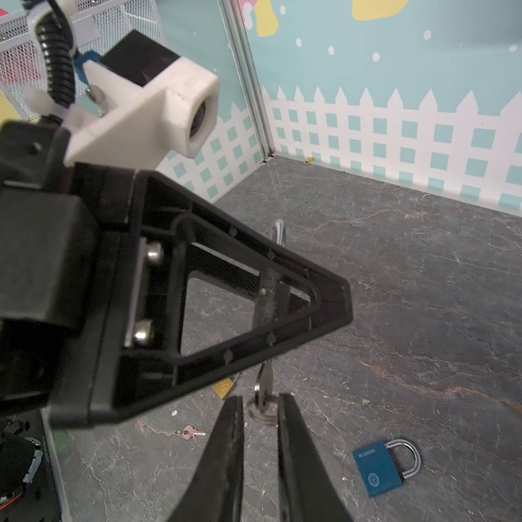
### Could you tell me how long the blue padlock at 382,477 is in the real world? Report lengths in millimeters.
65 mm

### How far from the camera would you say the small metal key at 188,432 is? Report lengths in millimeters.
381 mm

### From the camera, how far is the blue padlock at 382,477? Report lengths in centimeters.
28.7 cm

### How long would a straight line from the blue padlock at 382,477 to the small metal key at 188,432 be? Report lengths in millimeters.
234 mm

